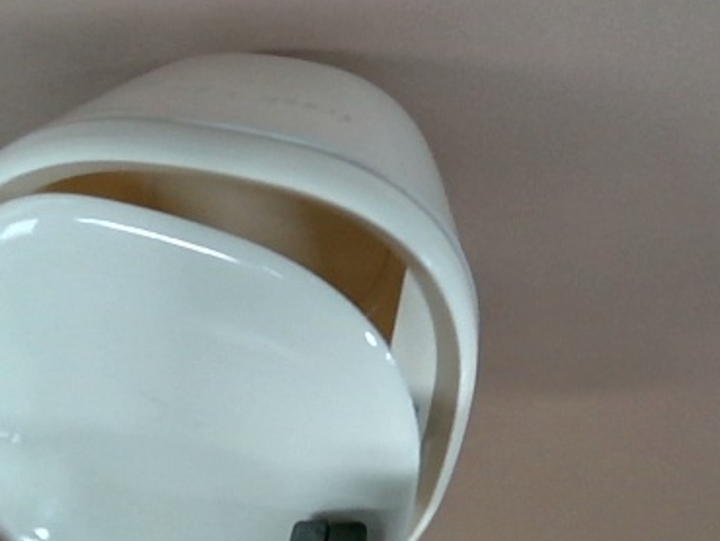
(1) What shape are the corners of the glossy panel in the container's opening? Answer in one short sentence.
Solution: The panel's corners are rounded.
(2) From the camera's point of view, is pixel (582, 268) or pixel (383, 293) farther away? Use a full sentence.
Solution: Ranking pixel (383, 293) and pixel (582, 268) by depth, the farther comes out as pixel (582, 268).
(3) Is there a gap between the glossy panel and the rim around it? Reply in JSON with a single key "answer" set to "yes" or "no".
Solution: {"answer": "yes"}
(4) Please compare pixel (280, 184) and pixel (358, 0) and say which is nearer to the camera. Use a full sentence.
Solution: Measured from the camera, the closer of pixel (280, 184) and pixel (358, 0) is pixel (280, 184).
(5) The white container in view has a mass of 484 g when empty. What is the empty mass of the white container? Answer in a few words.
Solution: 484 g
(6) What depth does the camera see pixel (361, 457) at (inches)? Use a full sentence.
Solution: The camera sees pixel (361, 457) at a depth of 6.6 inches.
(7) Estimate the camera's range to the spot @ (160, 381). Give it in inches. Use a full sentence.
Solution: The distance between the lens and the spot @ (160, 381) is 6.7 inches.
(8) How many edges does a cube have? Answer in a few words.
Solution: Twelve edges
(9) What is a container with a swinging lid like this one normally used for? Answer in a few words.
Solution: Holding rubbish
